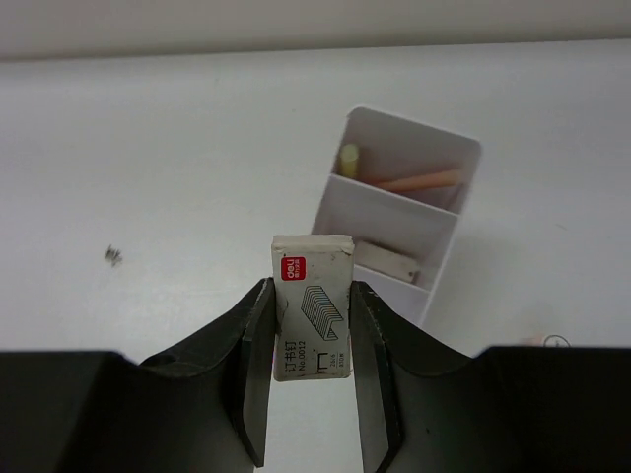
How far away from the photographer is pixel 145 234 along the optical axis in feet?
1.255

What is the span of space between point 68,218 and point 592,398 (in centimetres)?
45.2

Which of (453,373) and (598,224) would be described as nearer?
(453,373)

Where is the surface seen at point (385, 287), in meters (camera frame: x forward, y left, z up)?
(0.284, -0.053, -0.038)

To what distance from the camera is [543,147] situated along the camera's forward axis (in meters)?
0.406

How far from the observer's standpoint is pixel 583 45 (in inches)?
17.96

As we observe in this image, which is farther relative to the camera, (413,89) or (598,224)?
(413,89)

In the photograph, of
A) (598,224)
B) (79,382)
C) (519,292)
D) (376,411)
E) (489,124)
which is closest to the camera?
(79,382)

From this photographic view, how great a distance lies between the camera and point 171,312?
35.2 centimetres

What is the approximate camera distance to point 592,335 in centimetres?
33.3

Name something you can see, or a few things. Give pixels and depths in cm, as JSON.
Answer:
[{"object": "staple box", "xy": [312, 258], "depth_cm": 13.3}, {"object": "white container", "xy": [465, 168], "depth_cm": 27.2}, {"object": "yellow-green pen", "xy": [349, 157], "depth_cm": 27.5}, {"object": "white bench", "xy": [147, 148], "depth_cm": 42.0}, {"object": "orange pen", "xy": [419, 181], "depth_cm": 30.1}, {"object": "pale block", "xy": [386, 258], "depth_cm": 34.1}]

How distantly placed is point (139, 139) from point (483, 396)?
0.457 meters

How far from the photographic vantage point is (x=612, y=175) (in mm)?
391

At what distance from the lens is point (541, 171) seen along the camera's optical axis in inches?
15.57

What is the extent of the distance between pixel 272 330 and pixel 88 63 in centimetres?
49.1

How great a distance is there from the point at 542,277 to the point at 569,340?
0.058m

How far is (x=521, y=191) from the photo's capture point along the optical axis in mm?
387

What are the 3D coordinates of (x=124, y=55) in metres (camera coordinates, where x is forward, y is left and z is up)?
(0.474, 0.231, 0.221)
